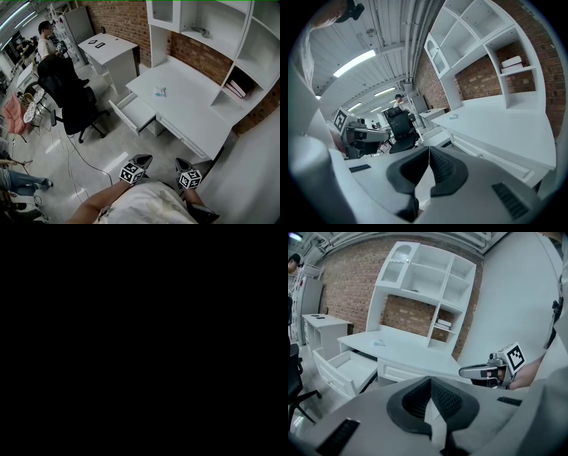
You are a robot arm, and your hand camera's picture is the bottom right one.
Let me check the distance from the spot at pixel (385,338) to the spot at pixel (455,392). In millimeters, please. Digits only. 791
How far is the spot at pixel (385,390) from the spot at pixel (402,379) in millimeters? Digits only. 472
Depth of the spot at pixel (455,392) from the viewer in millimeters? Digits only. 63
Please determine how far apart the spot at pixel (397,302) and the spot at pixel (411,323) are. In millimeters, please. Digits only. 362
How far away does the spot at pixel (397,302) sit from the point where this was shot in millimeters? Digits only. 904
